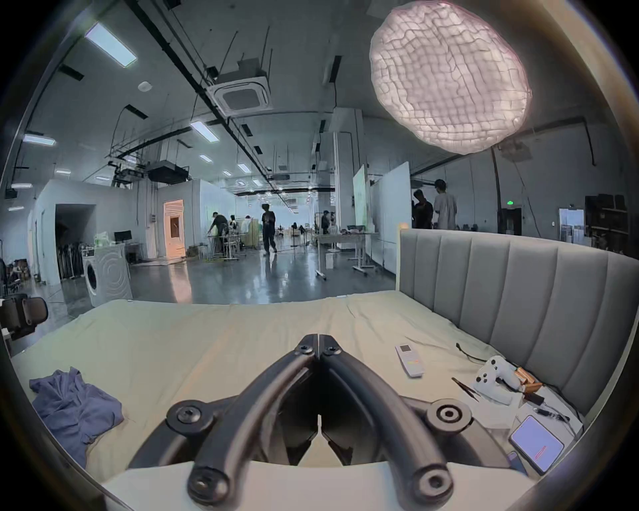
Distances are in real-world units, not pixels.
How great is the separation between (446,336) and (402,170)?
2.64 m

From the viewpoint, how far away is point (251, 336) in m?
0.62

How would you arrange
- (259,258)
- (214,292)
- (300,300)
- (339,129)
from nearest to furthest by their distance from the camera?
(300,300), (214,292), (339,129), (259,258)

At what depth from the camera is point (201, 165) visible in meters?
6.05

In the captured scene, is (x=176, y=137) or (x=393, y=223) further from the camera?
(x=176, y=137)

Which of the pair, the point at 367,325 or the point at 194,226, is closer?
the point at 367,325

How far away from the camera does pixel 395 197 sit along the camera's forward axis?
2.83 meters

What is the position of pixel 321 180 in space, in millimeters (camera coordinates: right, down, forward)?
(89, -2983, 7125)

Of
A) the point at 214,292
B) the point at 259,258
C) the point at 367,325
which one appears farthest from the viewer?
the point at 259,258

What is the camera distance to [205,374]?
39.4 centimetres

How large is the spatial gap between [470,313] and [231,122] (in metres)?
6.10

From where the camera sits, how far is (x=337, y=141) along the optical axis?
557.0 centimetres

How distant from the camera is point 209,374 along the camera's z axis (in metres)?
0.40

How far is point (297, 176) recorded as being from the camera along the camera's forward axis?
7408 mm

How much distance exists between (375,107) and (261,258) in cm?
623.0

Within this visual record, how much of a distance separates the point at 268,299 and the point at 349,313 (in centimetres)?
176.8

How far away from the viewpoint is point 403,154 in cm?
684.1

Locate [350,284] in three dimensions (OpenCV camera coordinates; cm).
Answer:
(47.5, 43.6, 283.4)

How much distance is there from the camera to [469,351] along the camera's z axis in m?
0.41

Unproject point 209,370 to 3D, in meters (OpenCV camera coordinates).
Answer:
(-0.311, 0.326, 0.412)

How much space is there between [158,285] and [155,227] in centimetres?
454.0

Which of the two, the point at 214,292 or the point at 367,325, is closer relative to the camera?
the point at 367,325

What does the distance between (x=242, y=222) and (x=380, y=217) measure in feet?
16.57
